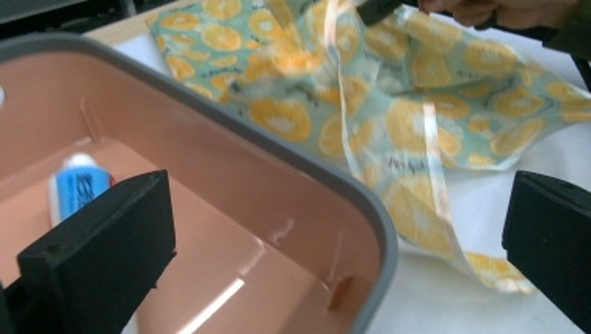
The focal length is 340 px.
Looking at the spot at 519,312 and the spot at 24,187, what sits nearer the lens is the spot at 519,312.
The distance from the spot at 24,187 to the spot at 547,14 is 46.6 cm.
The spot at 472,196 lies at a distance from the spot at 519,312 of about 8.9 cm.
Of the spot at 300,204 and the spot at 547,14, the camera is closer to the spot at 300,204.
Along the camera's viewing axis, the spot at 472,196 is 26.4 cm out.
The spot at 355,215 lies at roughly 15.8 cm from the camera.
